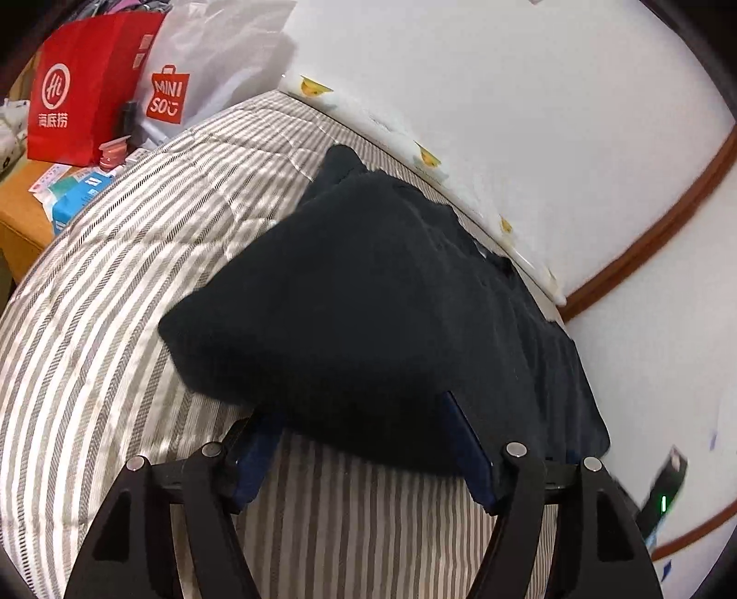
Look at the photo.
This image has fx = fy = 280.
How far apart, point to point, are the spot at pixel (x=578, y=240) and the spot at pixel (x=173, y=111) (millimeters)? 920
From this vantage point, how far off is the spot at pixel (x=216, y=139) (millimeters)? 192
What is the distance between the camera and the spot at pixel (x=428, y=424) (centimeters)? 13.2
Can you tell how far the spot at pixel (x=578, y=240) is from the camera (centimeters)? 57.2
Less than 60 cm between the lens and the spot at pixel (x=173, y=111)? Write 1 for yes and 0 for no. 1
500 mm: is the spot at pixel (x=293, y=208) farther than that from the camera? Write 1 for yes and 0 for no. 0
